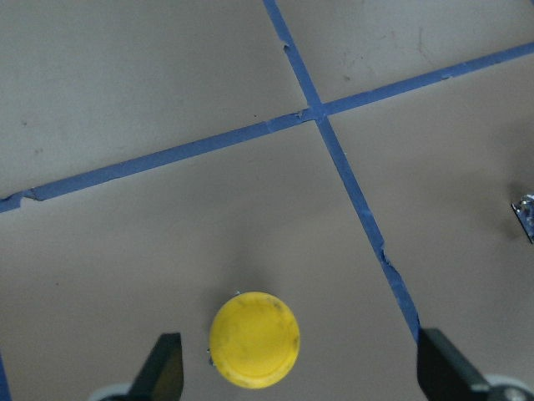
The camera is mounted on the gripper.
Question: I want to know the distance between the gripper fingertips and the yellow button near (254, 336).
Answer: 0.8 in

